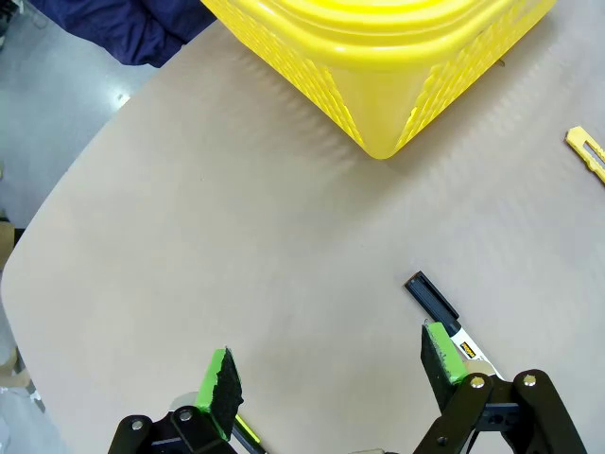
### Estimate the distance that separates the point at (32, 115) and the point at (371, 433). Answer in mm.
2466 millimeters

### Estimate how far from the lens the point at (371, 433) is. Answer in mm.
222 millimeters

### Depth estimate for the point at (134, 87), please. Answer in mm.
1459 millimeters

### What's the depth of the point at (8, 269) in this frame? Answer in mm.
323 millimeters

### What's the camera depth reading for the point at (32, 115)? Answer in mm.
1646 millimeters

